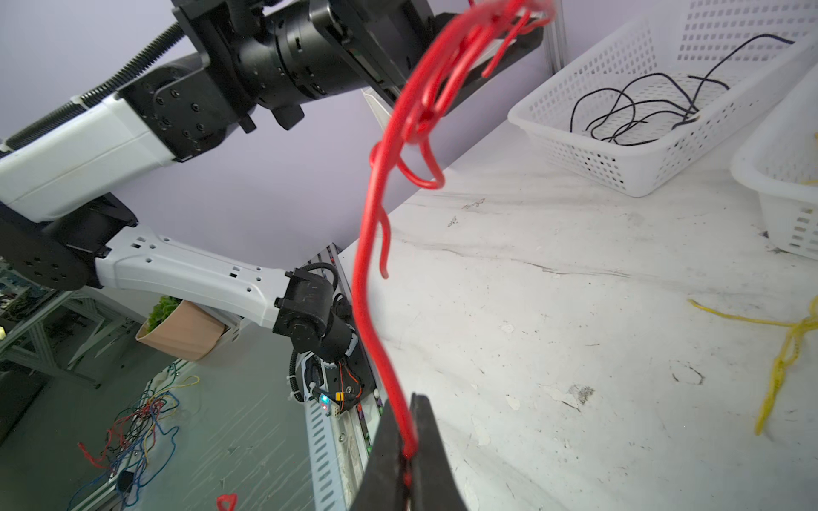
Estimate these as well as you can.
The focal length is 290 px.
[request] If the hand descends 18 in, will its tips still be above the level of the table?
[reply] No
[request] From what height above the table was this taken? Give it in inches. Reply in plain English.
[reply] The camera is at 13.5 in.
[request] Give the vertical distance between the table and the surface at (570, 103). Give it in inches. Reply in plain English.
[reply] Its height is 2.2 in.
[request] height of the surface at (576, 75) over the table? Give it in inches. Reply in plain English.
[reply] Its height is 3.6 in.
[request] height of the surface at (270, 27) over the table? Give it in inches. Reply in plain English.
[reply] It's 14.3 in up.
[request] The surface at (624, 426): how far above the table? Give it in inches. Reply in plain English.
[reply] Its height is 0.0 in.
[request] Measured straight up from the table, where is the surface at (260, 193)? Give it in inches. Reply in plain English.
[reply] It's 7.6 in up.
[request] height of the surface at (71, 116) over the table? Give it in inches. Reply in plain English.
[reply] It's 15.6 in up.
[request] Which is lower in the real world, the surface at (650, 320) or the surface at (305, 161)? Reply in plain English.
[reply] It's the surface at (650, 320).
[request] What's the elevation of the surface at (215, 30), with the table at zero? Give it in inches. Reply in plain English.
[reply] Its height is 14.9 in.
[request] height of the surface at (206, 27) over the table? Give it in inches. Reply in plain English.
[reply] It's 15.1 in up.
